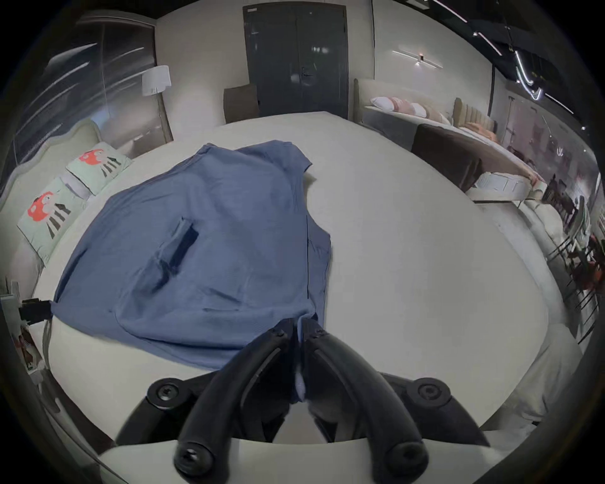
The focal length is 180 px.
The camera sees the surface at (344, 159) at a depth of 0.4 meters.
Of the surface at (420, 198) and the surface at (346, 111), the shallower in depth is the surface at (420, 198).
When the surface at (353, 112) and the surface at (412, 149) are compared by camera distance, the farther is the surface at (353, 112).
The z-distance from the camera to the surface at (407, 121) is 1.3 meters.
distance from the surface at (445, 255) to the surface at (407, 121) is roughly 1.9 meters
